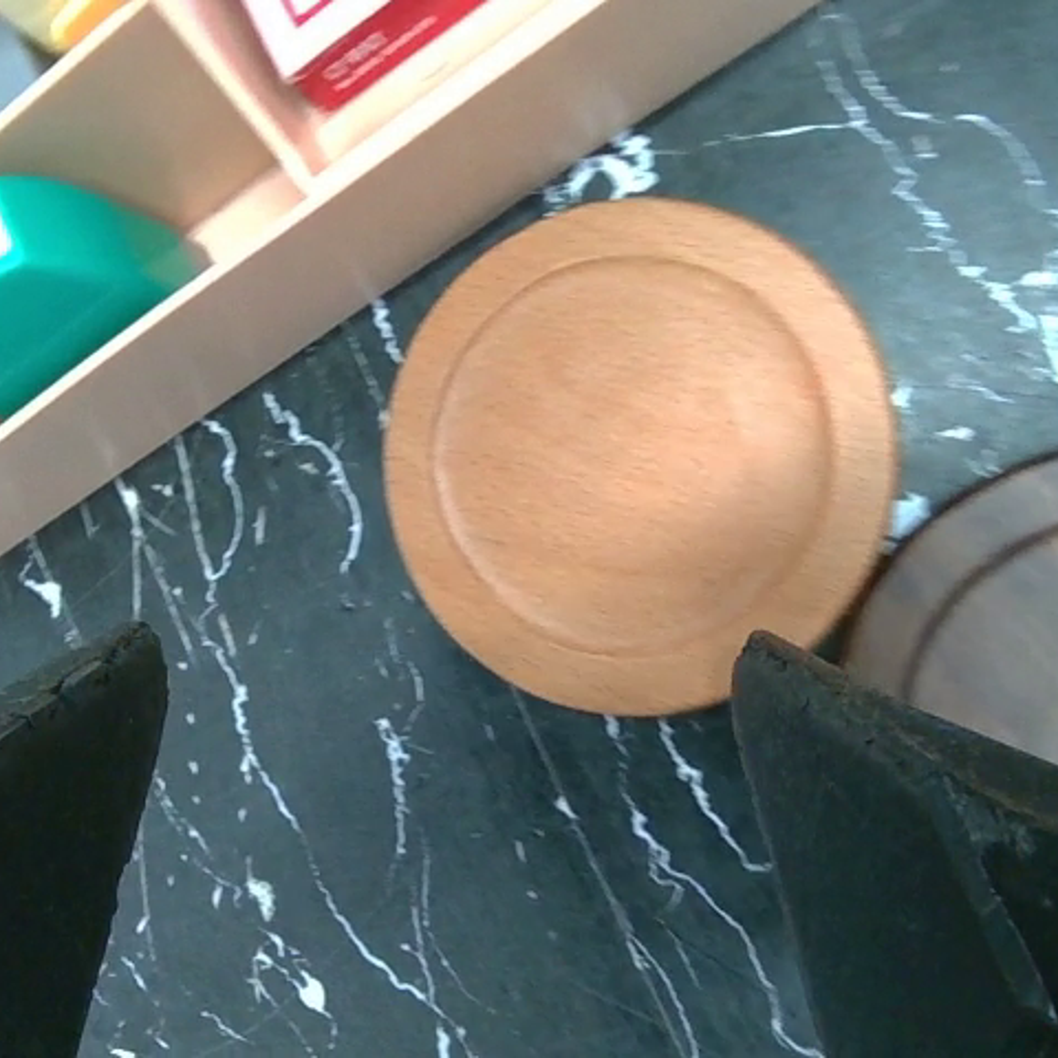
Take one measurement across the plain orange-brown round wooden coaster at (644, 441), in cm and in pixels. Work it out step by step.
True size: about 8.9 cm
Opposite edges: (421, 595), (855, 313)
Size in pixels = sqrt((855 - 421)^2 + (595 - 313)^2) = 518 px
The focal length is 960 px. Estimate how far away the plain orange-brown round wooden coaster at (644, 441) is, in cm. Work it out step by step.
Distance = focal length * true size / size in pixels = 960 * 8.9 / 518 = 16.5 cm
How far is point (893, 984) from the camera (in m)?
0.10
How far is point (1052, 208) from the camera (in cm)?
15.0
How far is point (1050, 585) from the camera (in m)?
0.15
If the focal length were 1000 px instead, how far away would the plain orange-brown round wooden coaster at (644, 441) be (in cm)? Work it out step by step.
Distance = focal length * true size / size in pixels = 1000 * 8.9 / 518 = 17.2 cm
